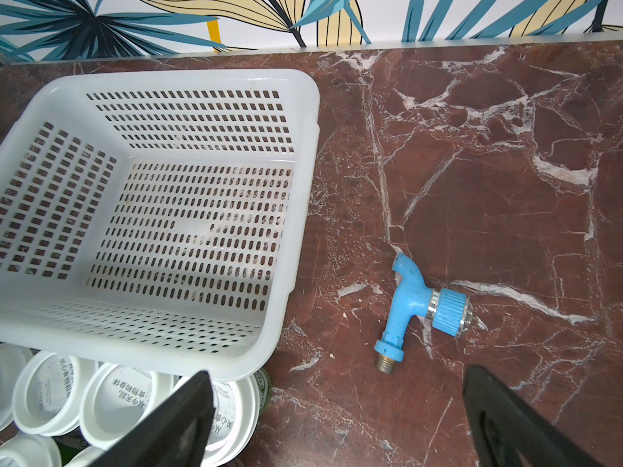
[request] Which way to the blue tap at <411, 307> from the tool tip, left or right?
[reply] Right
[request] how far till the fingertips are even with the blue tap at <411, 307>
Give it in centimetres. Write numbers in words.
[reply] Thirteen centimetres
